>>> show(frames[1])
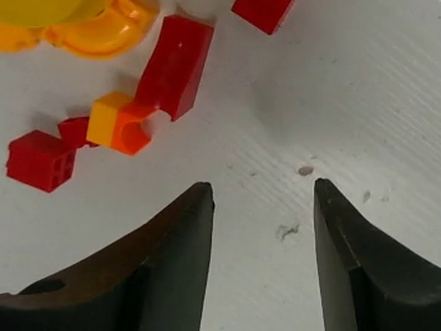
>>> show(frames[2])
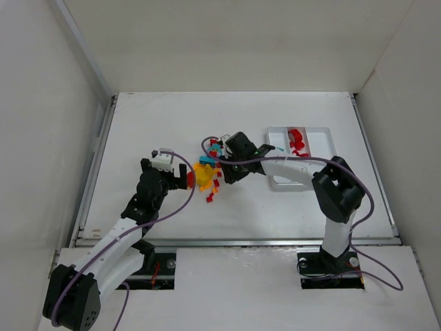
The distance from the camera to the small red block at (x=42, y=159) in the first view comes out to 19 cm.
